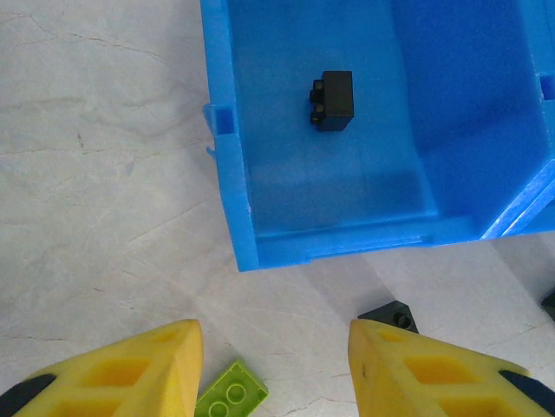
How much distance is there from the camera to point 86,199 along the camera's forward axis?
242mm

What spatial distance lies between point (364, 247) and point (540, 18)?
0.437 ft

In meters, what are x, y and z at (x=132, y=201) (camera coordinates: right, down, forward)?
(-0.101, -0.006, 0.244)

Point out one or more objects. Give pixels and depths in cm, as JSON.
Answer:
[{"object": "black lego", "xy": [334, 100], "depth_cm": 22.3}, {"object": "tray", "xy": [227, 165], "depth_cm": 13.8}, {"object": "lime lego", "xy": [230, 395], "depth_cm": 22.6}]

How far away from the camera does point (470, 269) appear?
0.830 feet

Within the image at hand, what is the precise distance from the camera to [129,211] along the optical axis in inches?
9.57

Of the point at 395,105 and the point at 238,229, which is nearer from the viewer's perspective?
the point at 238,229

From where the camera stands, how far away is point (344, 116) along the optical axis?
0.224 m

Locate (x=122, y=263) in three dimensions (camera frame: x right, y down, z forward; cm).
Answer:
(-10.6, 3.8, 24.0)

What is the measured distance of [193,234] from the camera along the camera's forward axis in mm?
244

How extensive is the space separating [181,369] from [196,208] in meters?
0.178

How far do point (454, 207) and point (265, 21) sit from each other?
193 mm

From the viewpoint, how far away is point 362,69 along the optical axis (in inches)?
10.24

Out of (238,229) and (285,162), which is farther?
(285,162)

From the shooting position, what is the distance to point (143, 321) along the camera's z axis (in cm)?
23.7

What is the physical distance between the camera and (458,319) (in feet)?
0.817

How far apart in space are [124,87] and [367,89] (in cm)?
18.2

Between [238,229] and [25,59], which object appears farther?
[25,59]
